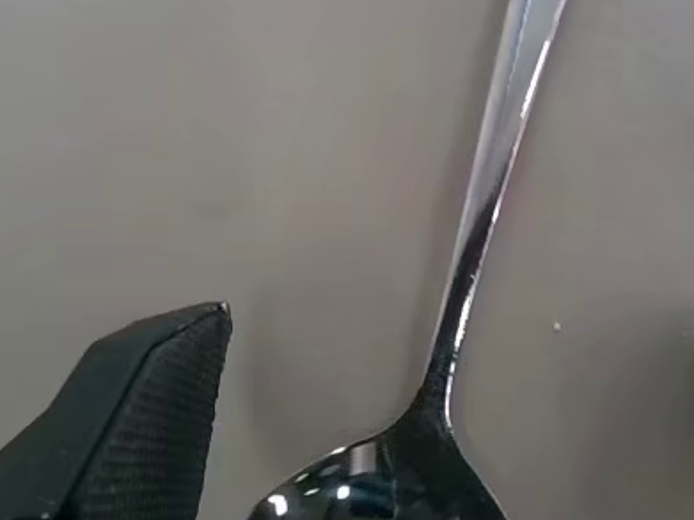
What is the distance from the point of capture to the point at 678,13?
0.105 m

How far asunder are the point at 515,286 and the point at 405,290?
0.017 meters

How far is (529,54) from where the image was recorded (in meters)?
0.105

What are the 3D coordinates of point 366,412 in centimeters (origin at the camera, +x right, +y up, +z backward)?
(0.3, -2.3, -10.5)

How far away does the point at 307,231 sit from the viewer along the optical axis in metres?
0.112

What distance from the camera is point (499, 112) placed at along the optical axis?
0.106 meters

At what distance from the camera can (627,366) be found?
0.322ft

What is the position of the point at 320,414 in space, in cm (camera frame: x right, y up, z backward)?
(-0.4, -2.4, -10.7)

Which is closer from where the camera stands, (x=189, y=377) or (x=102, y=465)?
(x=102, y=465)

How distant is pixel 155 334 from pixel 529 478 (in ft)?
0.185

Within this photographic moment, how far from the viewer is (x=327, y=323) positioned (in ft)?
0.357

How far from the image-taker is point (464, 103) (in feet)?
0.357

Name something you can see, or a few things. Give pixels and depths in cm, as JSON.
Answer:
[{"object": "spoon", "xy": [416, 515], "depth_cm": 9.1}]

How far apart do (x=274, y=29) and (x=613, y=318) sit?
0.072 m

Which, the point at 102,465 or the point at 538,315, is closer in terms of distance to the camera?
the point at 102,465

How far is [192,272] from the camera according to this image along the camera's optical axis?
0.377 ft

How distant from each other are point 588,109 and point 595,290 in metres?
0.028
